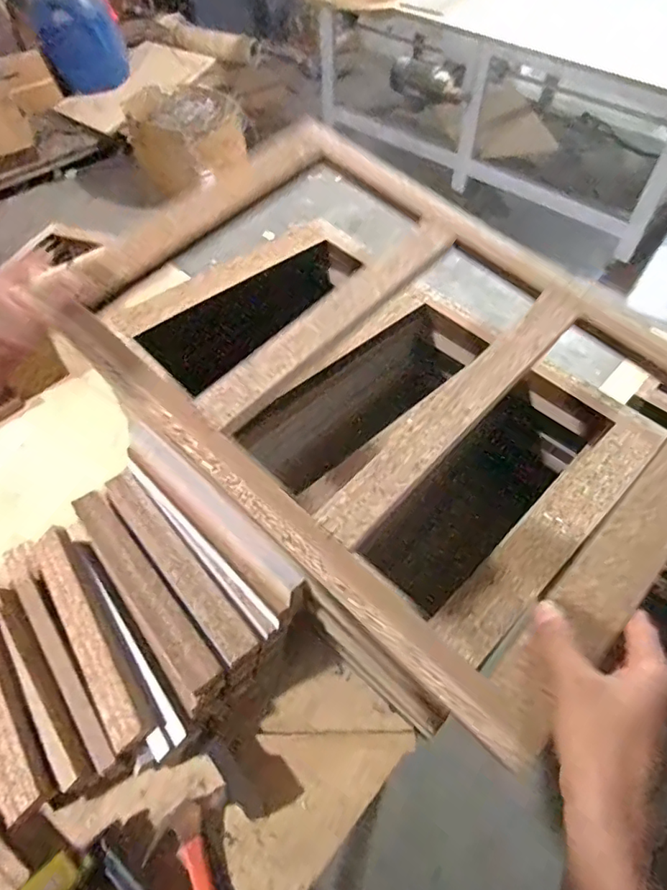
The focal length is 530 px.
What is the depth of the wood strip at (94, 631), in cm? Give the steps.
Edge pixels: (45, 532), (135, 741)
Actual span ≈ 28.5 cm
Span in pixels = √((135 - 45)² + (741 - 532)²) = 228 px
Depth = focal length × actual span / span in pixels = 530 × 28.5 / 228 = 66.2 cm
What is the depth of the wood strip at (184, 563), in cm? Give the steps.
Edge pixels: (117, 476), (245, 654)
Actual span ≈ 27.2 cm
Span in pixels = √((245 - 117)² + (654 - 476)²) = 219 px
Depth = focal length × actual span / span in pixels = 530 × 27.2 / 219 = 65.8 cm
